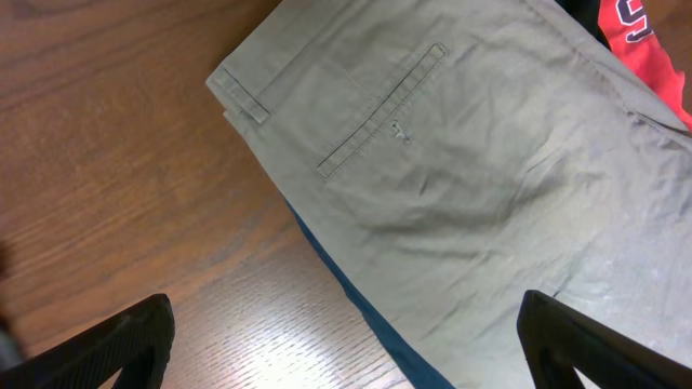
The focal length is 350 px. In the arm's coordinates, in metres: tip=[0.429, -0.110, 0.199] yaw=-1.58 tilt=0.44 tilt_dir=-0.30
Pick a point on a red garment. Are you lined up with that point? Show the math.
Red garment: pixel (635, 47)
Going straight down, the gripper lands at: (313, 235)
Gap right in the image ~ 0.295 m
Gap up in the image ~ 0.169 m
Image right, in the arm's axes = (cos(yaw), sin(yaw)) = (cos(-1.58), sin(-1.58)) = (-0.009, -1.000)
Image up, in the arm's axes = (-sin(yaw), cos(yaw)) = (1.000, -0.009)
Move = gap right * image right + gap up * image up = 0.295 * (-0.009, -1.000) + 0.169 * (1.000, -0.009) = (0.166, -0.297) m
Goal = tip + move = (0.429, -0.110) + (0.166, -0.297) = (0.595, -0.407) m
Distance to move = sqrt(0.166**2 + (-0.297)**2) = 0.340 m
Lined up (within 0.02 m)? 0.340 >= 0.02, so no
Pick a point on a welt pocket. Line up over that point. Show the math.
Welt pocket: pixel (436, 53)
Going straight down, the gripper lands at: (313, 235)
Gap right in the image ~ 0.094 m
Gap up in the image ~ 0.142 m
Image right, in the arm's axes = (cos(yaw), sin(yaw)) = (cos(-1.58), sin(-1.58)) = (-0.009, -1.000)
Image up, in the arm's axes = (-sin(yaw), cos(yaw)) = (1.000, -0.009)
Move = gap right * image right + gap up * image up = 0.094 * (-0.009, -1.000) + 0.142 * (1.000, -0.009) = (0.141, -0.095) m
Goal = tip + move = (0.429, -0.110) + (0.141, -0.095) = (0.570, -0.205) m
Distance to move = sqrt(0.141**2 + (-0.095)**2) = 0.170 m
Lined up before moving (within 0.02 m)? 0.170 >= 0.02, so no
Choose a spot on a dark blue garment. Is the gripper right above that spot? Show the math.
Dark blue garment: pixel (414, 362)
Going straight down, the gripper lands at: (313, 235)
Gap right in the image ~ 0.090 m
Gap up in the image ~ -0.115 m
Image right, in the arm's axes = (cos(yaw), sin(yaw)) = (cos(-1.58), sin(-1.58)) = (-0.009, -1.000)
Image up, in the arm's axes = (-sin(yaw), cos(yaw)) = (1.000, -0.009)
Move = gap right * image right + gap up * image up = 0.090 * (-0.009, -1.000) + (-0.115) * (1.000, -0.009) = (-0.116, -0.089) m
Goal = tip + move = (0.429, -0.110) + (-0.116, -0.089) = (0.313, -0.199) m
Distance to move = sqrt((-0.116)**2 + (-0.089)**2) = 0.146 m
Lined up (within 0.02 m)? 0.146 >= 0.02, so no
